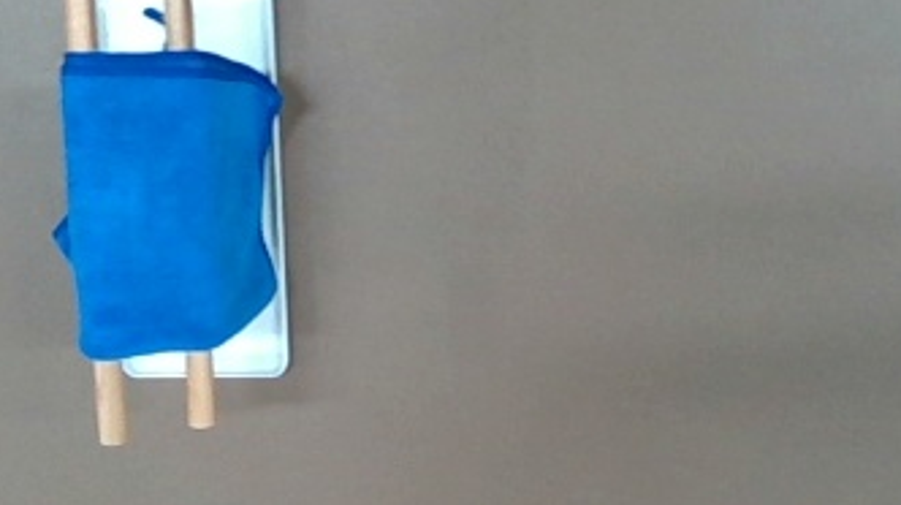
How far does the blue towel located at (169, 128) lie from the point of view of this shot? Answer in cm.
52.2 cm from the camera.
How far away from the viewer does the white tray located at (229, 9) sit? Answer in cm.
It's 61.7 cm away.
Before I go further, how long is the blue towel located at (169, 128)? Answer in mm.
It's about 151 mm long.
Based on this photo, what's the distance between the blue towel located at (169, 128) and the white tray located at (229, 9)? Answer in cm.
Roughly 12.9 cm.
